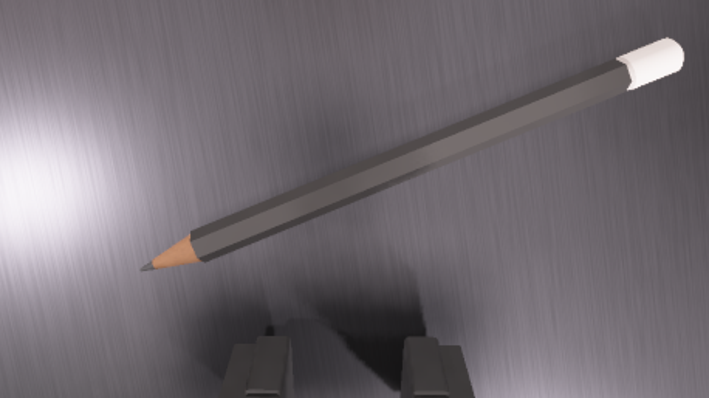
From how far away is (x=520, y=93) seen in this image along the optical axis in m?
0.126

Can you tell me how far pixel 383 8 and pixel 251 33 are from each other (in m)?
0.033

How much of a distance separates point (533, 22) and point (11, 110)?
13.2 cm

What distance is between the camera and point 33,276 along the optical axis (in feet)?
0.408

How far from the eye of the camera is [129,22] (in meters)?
0.119

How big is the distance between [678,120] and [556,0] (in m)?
0.045

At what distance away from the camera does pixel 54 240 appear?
4.87 inches

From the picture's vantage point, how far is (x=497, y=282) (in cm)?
13.1

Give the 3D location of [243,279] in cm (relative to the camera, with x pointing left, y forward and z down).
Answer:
(2.9, 12.7, 2.1)

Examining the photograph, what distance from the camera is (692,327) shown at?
0.444ft

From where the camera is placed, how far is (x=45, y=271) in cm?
12.5

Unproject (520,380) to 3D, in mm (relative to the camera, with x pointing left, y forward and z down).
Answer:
(-45, 134, 49)

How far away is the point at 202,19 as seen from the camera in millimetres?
120

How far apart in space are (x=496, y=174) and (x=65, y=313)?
11.6cm
